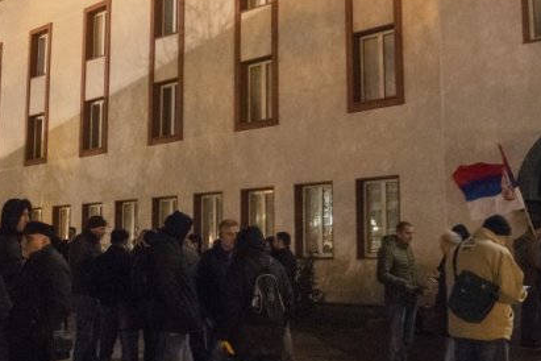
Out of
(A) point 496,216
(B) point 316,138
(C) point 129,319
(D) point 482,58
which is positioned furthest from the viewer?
(B) point 316,138

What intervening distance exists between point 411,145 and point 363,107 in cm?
150

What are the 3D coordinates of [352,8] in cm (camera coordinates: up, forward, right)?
(382, 1595, 182)

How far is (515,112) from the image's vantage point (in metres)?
12.7

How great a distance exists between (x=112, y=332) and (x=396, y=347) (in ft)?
11.2

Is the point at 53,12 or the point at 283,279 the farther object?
the point at 53,12

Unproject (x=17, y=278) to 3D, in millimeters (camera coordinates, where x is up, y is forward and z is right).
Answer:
(-807, 5979, -2079)

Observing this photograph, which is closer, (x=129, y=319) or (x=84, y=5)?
(x=129, y=319)

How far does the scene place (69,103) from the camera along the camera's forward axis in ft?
75.3

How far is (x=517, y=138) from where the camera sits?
12.6 meters

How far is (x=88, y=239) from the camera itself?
29.8ft

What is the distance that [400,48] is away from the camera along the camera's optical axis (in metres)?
15.0

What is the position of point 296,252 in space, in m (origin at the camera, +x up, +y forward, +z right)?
(-1.64, 16.46, 0.61)

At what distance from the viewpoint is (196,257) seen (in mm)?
8793

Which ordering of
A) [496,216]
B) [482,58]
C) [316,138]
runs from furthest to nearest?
[316,138] > [482,58] > [496,216]

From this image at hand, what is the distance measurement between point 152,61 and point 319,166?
684 centimetres

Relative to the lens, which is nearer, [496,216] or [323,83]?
[496,216]

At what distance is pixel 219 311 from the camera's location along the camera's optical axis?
6.93 metres

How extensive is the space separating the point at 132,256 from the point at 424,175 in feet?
24.5

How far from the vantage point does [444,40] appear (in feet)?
45.1

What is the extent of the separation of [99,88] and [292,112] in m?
7.87

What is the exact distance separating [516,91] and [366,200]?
420cm

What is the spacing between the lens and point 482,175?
12766 mm
